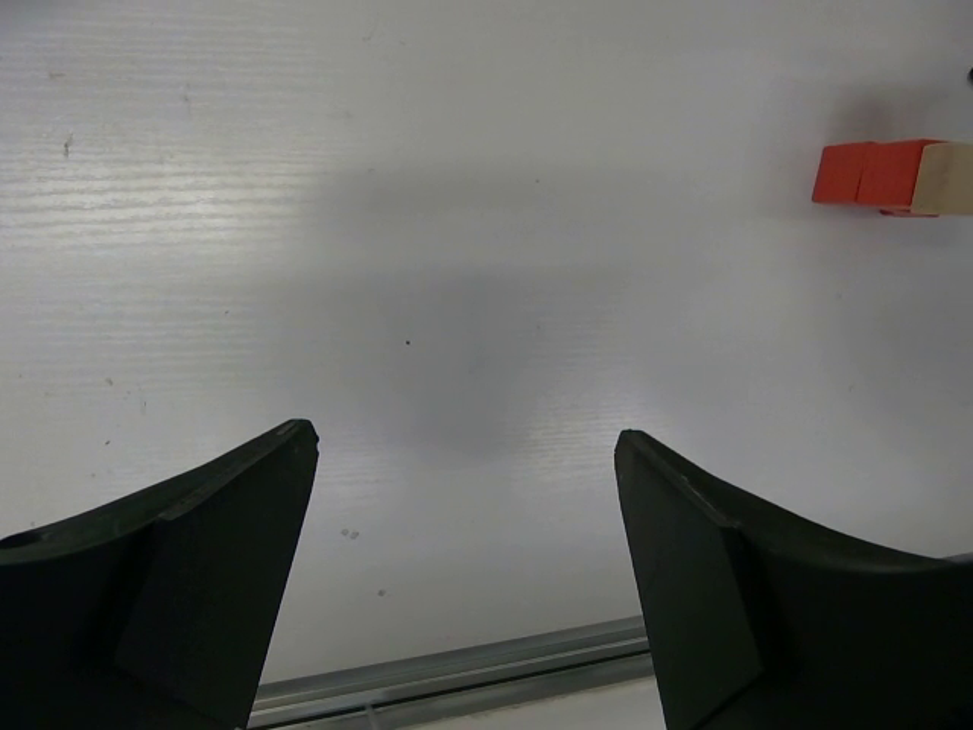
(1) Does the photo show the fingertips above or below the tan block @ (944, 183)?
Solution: Below.
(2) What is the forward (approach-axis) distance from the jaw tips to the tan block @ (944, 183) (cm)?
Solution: 14.9 centimetres.
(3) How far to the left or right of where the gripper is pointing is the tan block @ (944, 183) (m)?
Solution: Right 0.207 metres.
